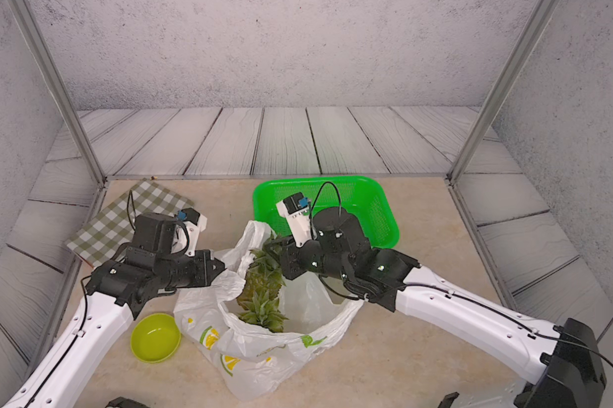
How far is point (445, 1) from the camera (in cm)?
86.4
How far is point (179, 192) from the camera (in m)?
1.213
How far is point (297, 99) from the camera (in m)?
1.068
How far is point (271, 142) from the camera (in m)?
1.172
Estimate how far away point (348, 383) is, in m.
0.826
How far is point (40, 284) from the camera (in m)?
0.936
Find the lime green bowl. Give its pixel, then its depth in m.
(156, 338), 0.863 m
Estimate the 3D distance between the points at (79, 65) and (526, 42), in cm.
111.8
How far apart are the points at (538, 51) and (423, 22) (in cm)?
28.5
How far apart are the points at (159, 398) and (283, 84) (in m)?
0.831
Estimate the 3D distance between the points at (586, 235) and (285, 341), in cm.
66.5
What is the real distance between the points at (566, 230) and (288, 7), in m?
0.804
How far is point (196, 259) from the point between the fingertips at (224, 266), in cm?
10.3
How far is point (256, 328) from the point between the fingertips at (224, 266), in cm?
14.6
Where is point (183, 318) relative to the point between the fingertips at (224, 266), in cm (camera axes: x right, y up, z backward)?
-8.9, -11.7, -3.9
